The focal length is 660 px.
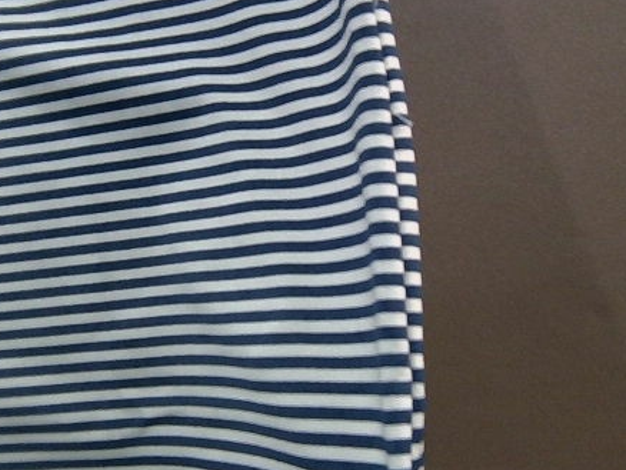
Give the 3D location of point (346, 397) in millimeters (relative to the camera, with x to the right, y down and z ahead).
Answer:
(9, 44, 180)

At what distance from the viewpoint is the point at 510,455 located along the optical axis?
0.195 m

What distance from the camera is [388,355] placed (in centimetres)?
17.8

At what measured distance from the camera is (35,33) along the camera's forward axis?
0.216 m

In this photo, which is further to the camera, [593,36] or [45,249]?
[45,249]

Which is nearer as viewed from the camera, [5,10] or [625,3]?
[625,3]

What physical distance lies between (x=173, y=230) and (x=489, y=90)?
0.346 feet

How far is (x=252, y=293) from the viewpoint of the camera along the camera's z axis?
0.196 meters

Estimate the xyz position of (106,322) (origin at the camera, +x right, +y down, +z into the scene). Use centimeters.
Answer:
(-6.3, 2.7, 20.8)

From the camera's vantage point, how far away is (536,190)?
19.4 cm

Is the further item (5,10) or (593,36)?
(5,10)

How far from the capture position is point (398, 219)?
0.600ft

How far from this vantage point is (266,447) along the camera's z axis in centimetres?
18.6

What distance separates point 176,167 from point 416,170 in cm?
7.5

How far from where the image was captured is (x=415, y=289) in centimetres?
18.4

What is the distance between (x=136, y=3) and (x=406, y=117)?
0.097m

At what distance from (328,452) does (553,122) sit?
11.5cm

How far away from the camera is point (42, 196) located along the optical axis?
0.712 ft

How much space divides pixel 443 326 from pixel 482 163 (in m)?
0.051

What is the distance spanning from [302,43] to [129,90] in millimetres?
56

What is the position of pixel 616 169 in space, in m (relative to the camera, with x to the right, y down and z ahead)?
(0.089, -0.019, 0.189)
